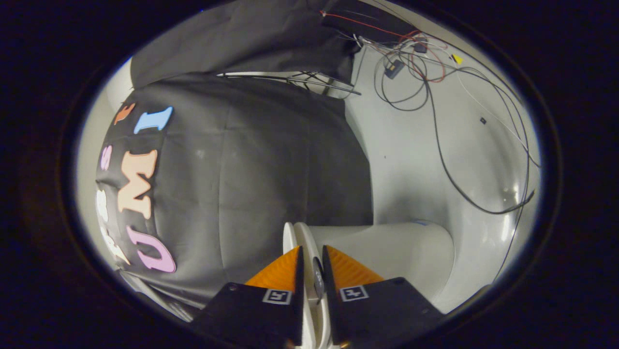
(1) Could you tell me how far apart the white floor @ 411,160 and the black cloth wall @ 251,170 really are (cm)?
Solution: 49.8 centimetres
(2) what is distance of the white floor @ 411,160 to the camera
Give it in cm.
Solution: 33.4 centimetres
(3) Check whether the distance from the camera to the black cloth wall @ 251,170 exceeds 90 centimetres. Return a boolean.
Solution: False
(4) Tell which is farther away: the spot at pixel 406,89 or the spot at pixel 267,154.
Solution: The spot at pixel 267,154
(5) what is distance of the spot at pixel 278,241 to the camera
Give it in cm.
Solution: 51.7 centimetres
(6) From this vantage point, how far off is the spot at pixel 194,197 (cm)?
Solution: 47.5 centimetres
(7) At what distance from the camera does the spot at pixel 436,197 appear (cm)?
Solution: 24.9 centimetres
